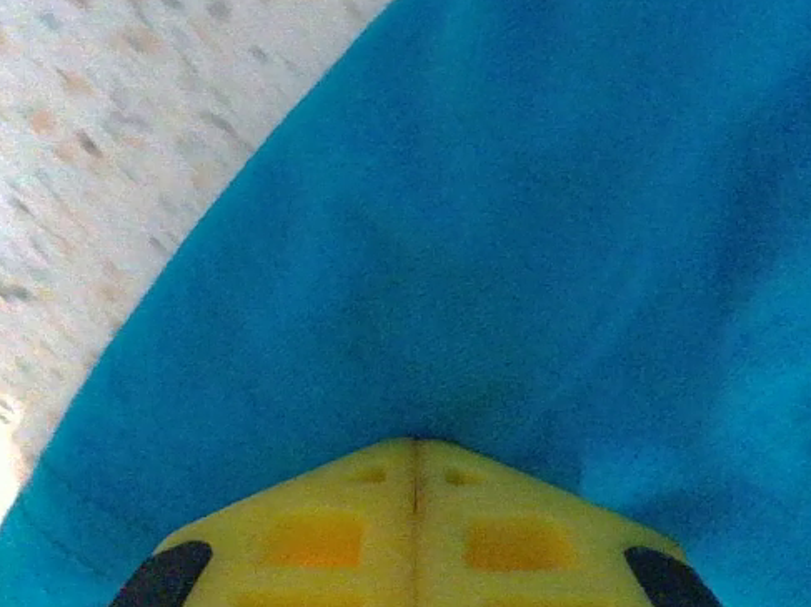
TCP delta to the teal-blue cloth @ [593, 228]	right 2.2 centimetres / up 3.8 centimetres / forward 0.4 centimetres
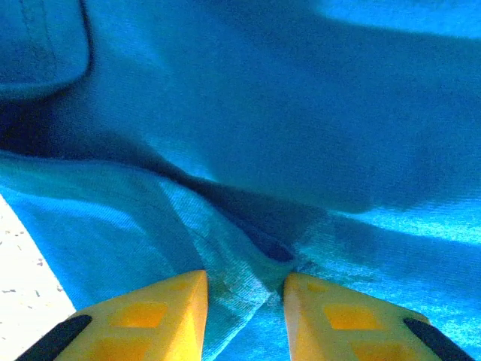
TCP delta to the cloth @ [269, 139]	right 0.6 centimetres / up 4.8 centimetres / forward 0.6 centimetres
